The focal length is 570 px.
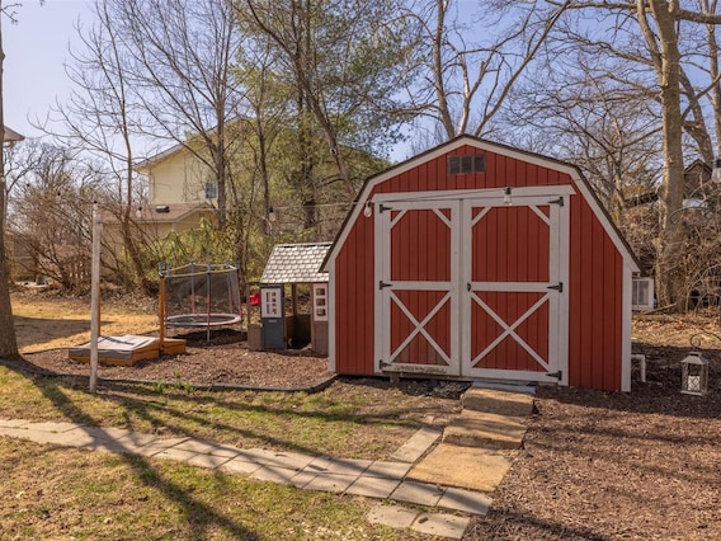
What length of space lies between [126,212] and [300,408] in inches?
542

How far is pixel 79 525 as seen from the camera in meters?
3.24

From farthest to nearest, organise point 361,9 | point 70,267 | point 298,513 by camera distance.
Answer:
point 70,267 > point 361,9 > point 298,513

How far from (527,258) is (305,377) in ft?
10.2

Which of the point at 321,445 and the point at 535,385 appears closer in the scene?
the point at 321,445

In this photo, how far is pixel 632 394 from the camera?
20.4 feet

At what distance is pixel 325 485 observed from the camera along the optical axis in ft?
12.5

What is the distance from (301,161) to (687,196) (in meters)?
10.2

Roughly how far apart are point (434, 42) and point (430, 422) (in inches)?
507

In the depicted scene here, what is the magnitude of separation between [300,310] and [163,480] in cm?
882

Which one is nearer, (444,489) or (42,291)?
(444,489)

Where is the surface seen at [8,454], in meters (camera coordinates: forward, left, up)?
(4.53, 2.86, -1.49)

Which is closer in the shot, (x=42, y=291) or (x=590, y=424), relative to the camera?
(x=590, y=424)

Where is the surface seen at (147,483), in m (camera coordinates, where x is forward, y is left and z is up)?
(3.86, 1.46, -1.46)

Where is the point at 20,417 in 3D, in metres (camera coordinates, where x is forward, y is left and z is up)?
(5.63, 3.42, -1.48)

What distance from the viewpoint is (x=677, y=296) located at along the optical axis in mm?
12796

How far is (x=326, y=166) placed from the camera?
16713 millimetres

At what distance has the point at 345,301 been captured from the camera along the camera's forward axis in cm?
718

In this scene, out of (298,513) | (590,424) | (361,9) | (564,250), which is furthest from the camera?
(361,9)

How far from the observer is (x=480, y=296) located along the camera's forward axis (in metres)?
6.61

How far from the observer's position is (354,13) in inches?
598

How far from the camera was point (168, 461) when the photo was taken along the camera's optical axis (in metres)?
4.29

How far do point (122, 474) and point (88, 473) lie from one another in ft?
0.90
